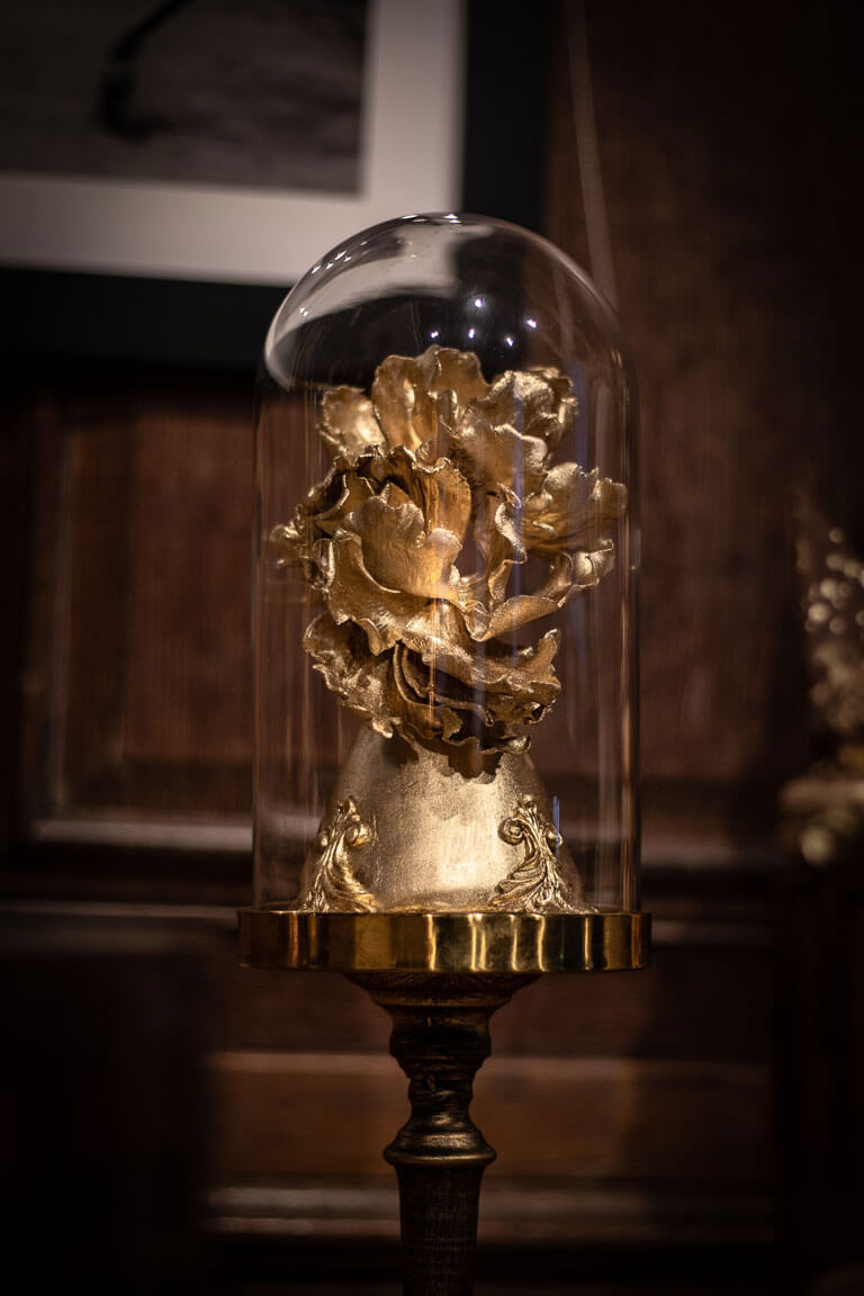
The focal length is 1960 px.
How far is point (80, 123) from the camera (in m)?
1.14
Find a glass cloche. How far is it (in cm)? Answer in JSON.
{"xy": [447, 582], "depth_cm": 88.4}
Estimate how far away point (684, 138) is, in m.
1.19
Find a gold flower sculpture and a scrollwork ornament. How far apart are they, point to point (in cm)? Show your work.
Gold flower sculpture: pixel (446, 548), depth ≈ 87.7 cm
Scrollwork ornament: pixel (533, 867), depth ≈ 87.0 cm
Offset across the image ≈ 14.7 cm
Depth offset = 87.7 - 87.0 = 0.7 cm
Total distance = √(offset across the image² + depth offset²) = √(14.7² + 0.7²) = 14.7 cm
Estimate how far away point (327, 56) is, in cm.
115.7
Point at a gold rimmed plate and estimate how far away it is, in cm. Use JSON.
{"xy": [442, 944], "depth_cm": 82.4}
